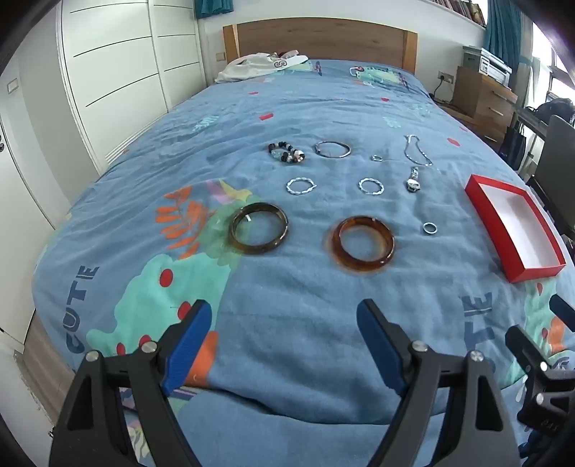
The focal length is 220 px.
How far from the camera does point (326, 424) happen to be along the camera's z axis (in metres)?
0.14

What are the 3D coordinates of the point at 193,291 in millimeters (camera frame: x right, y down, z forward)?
(-101, 55, 227)

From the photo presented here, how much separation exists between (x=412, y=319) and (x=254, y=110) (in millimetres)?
638

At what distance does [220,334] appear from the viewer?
192 millimetres

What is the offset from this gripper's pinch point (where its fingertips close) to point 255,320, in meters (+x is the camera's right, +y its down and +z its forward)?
(-0.027, 0.039, 0.067)

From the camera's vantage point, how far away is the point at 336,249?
248 millimetres

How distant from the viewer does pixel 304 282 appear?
8.80 inches

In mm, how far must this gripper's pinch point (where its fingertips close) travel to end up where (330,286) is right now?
101

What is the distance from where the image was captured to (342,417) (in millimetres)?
141

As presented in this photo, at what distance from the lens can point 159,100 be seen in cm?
105.2

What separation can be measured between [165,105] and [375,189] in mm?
1512

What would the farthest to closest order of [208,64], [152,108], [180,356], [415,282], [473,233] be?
[208,64] → [152,108] → [473,233] → [415,282] → [180,356]

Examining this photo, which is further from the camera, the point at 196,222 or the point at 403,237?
the point at 196,222

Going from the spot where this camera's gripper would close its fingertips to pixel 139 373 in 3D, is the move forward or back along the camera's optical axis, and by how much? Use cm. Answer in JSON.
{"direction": "back", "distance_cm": 7.8}

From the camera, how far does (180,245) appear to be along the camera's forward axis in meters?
0.27

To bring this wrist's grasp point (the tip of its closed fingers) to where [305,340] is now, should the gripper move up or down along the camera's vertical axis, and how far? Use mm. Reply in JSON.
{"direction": "down", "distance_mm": 53}

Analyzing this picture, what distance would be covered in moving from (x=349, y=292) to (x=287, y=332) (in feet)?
0.24

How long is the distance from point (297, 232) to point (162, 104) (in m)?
1.49

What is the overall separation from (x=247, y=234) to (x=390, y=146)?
34.8cm

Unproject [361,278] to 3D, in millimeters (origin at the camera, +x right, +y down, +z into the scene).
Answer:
(81, 39, 222)

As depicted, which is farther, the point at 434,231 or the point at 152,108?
the point at 152,108

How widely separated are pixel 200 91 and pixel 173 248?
1.94 meters

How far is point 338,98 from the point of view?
639mm

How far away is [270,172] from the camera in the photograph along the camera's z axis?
34.1 cm

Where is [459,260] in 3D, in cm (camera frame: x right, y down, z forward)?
(22.4, 2.4, 21.6)

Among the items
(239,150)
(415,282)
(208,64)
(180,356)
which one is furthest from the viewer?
(208,64)

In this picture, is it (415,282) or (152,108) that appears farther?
(152,108)
